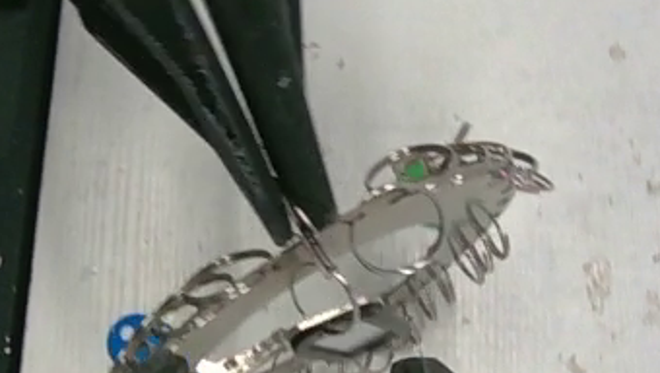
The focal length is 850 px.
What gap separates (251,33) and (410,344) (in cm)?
19.7

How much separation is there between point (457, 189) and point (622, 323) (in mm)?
168

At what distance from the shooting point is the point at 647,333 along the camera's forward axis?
32.7cm

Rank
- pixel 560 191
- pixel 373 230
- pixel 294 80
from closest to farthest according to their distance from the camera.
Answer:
1. pixel 294 80
2. pixel 373 230
3. pixel 560 191

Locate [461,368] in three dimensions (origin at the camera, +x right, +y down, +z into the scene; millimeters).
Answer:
(50, 70, 322)

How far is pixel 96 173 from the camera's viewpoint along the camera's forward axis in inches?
13.75

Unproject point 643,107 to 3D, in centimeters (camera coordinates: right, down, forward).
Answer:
(13.0, -3.2, 35.9)

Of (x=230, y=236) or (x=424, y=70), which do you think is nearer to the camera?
(x=230, y=236)

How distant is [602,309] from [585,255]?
0.023 meters

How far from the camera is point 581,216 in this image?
343 millimetres

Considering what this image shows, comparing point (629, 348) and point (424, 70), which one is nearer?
point (629, 348)

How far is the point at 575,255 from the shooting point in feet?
1.107

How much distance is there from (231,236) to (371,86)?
8.7cm

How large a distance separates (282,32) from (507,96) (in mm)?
220

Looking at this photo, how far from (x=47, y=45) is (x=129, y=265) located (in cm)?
10.6

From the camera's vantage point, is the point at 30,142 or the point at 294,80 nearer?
the point at 294,80

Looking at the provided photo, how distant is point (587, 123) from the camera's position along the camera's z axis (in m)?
0.356

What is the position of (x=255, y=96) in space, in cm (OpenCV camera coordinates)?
(-1.4, -1.6, 15.9)

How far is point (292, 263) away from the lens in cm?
17.3

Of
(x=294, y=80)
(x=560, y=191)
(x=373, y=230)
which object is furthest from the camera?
(x=560, y=191)

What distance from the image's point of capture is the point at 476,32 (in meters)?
0.371

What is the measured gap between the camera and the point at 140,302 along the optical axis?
0.331 m

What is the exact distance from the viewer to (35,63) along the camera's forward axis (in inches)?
14.36
